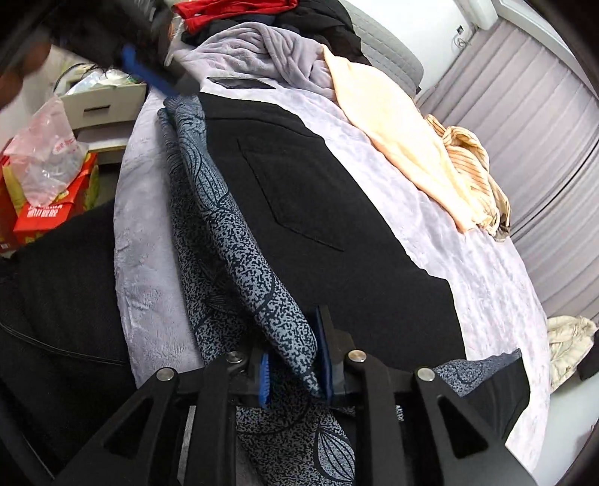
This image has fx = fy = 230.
foreground pick, pixel (433, 163) vs pixel (278, 338): Pixel (278, 338)
pixel (273, 160) depth value: 20.9cm
farthest of pixel (480, 157) and pixel (144, 174): Pixel (480, 157)
